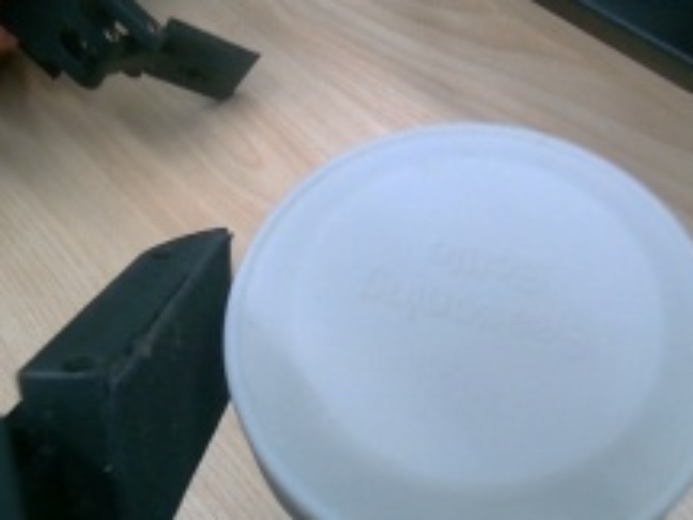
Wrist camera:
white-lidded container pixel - (476, 364)
